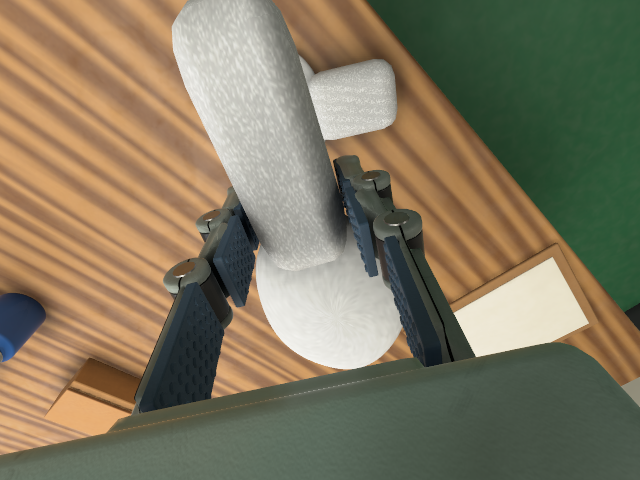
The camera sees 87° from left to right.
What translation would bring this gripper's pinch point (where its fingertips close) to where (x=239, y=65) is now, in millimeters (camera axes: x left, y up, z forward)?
(15, 40, -59)

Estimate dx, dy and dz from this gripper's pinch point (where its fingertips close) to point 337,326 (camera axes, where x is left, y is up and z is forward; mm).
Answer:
(-21, -66, 27)

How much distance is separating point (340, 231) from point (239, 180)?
5.0 cm

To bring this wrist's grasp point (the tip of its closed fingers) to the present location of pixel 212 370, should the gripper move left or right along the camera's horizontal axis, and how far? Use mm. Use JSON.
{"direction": "left", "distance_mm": 22}

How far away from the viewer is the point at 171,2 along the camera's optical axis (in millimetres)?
417

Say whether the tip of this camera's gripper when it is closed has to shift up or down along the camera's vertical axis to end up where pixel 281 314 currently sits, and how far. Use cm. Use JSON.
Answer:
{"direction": "down", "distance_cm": 5.9}

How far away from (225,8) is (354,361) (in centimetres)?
19.8

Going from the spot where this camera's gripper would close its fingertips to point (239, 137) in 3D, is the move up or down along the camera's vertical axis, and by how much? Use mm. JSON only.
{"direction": "up", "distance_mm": 20}

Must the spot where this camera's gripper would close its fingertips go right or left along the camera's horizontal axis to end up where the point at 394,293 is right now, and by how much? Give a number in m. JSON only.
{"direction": "right", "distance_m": 0.034}

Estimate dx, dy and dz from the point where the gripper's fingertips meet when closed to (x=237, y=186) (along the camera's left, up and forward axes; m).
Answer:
(0.022, 0.005, -0.034)

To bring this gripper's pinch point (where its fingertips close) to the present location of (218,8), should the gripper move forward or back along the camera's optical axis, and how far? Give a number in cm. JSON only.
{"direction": "back", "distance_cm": 6.0}

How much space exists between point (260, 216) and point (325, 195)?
0.028 m

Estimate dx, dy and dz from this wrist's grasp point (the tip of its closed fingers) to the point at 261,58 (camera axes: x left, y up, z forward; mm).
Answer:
(8, 42, -59)

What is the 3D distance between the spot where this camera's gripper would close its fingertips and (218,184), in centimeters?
40.6

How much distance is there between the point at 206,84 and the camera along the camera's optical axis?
11.3 cm

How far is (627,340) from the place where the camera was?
0.786 meters

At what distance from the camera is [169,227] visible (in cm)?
57.5

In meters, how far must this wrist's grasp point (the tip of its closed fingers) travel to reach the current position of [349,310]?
0.066

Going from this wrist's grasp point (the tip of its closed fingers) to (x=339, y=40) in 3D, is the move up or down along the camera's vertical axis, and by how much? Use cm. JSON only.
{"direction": "up", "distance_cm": 24.6}

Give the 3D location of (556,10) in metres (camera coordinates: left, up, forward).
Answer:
(-0.773, 0.750, 1.111)
